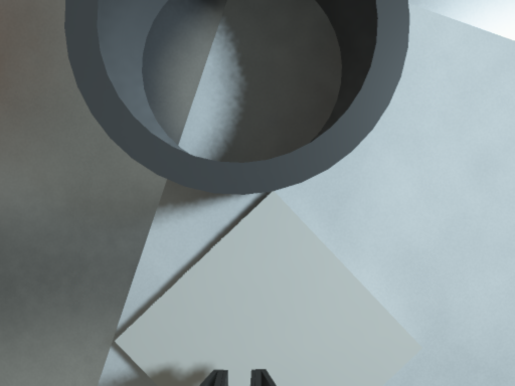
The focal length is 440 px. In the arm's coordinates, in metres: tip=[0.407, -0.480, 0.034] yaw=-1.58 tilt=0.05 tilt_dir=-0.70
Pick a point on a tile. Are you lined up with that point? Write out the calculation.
Tile: at (269, 314)
Spot straight below the gripper: (241, 352)
Error right in the image ≈ 0.010 m
Error up in the image ≈ 0.015 m
Image right, in the arm's axes = (cos(yaw), sin(yaw)) = (cos(-1.58), sin(-1.58)) = (-0.009, -1.000)
Image up, in the arm's axes = (-sin(yaw), cos(yaw)) = (1.000, -0.009)
Move = error right * image right + error up * image up = 0.010 * (-0.009, -1.000) + 0.015 * (1.000, -0.009) = (0.015, -0.010) m
Goal = tip + move = (0.407, -0.480) + (0.015, -0.010) = (0.422, -0.490) m
Length of the move = sqrt(0.015^2 + (-0.010)^2) = 0.018 m
Lined up (within 0.02 m)? 0.018 < 0.02, so yes
